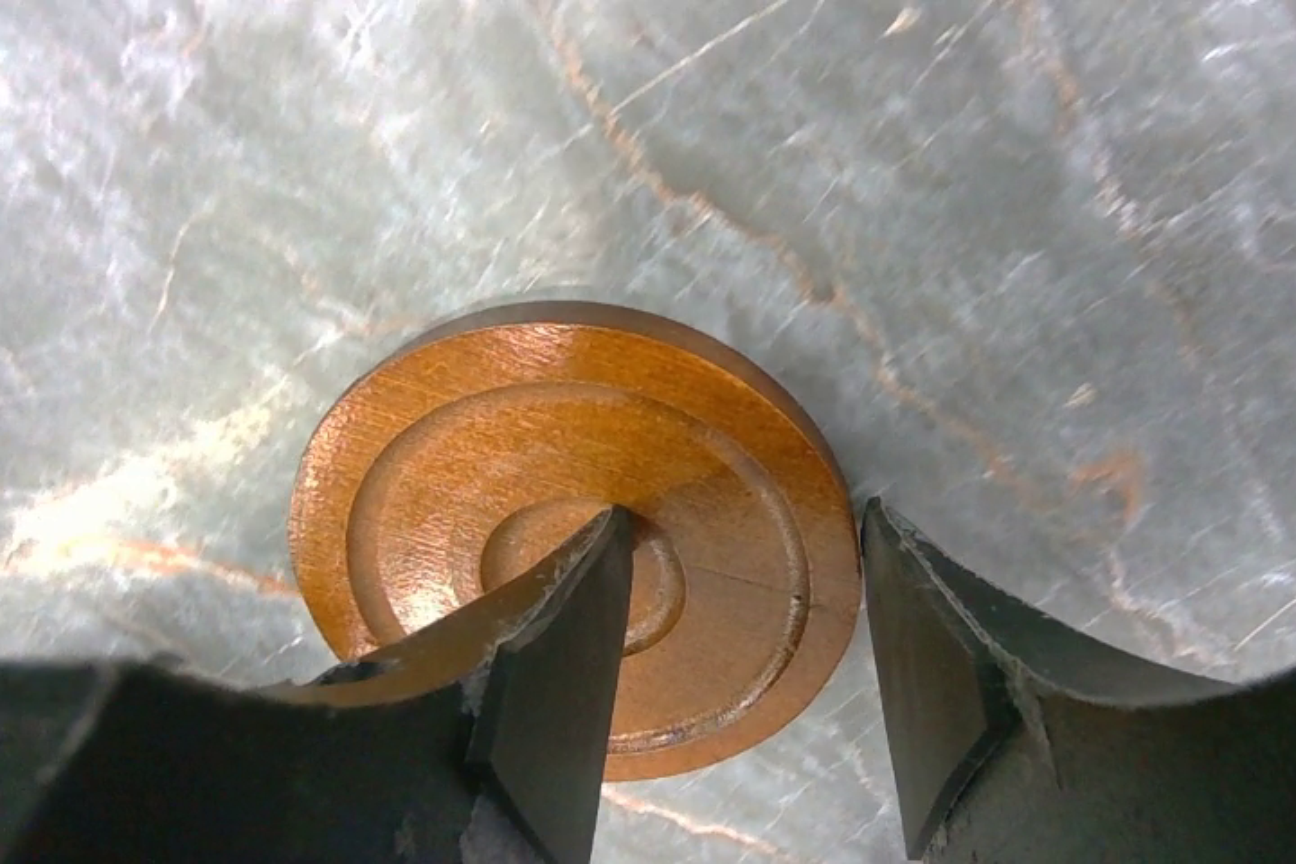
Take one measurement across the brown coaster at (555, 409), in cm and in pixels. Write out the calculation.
True size ≈ 10.9 cm
Edges: (332, 409), (846, 643)
Size in pixels = √((846 − 332)² + (643 − 409)²) = 565 px
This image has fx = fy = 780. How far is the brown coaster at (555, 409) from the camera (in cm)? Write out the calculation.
Depth = focal length × true size / size in pixels = 780 × 10.9 / 565 = 15.0 cm
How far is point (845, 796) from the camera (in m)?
0.195
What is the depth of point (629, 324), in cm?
13.5
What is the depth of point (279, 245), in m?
0.132
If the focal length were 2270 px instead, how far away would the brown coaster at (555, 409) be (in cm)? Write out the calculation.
Depth = focal length × true size / size in pixels = 2270 × 10.9 / 565 = 43.8 cm
